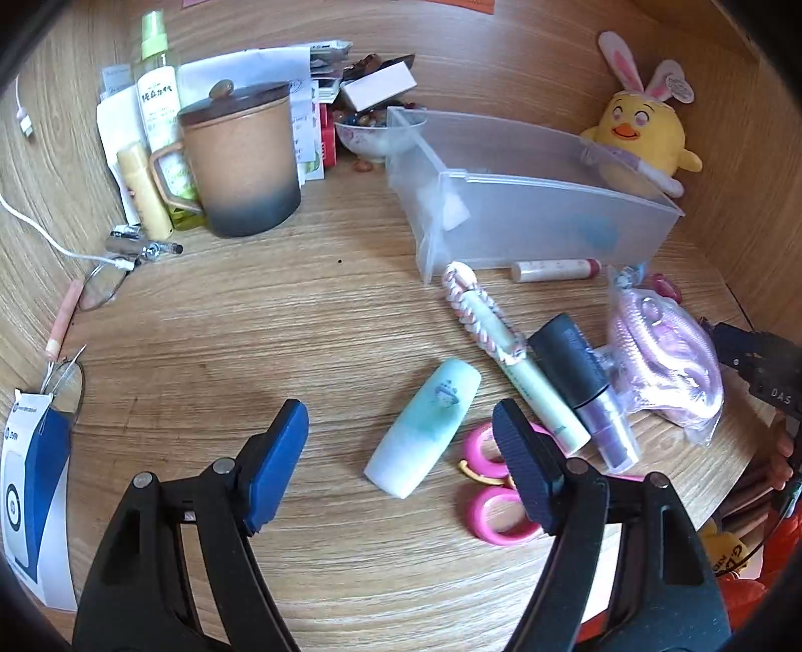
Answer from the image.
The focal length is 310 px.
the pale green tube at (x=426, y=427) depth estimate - 4.9 inches
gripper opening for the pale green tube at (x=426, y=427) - 1.0 inches
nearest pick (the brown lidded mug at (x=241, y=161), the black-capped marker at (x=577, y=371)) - the black-capped marker
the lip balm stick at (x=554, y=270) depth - 7.9 inches
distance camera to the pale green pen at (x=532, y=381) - 5.5 inches
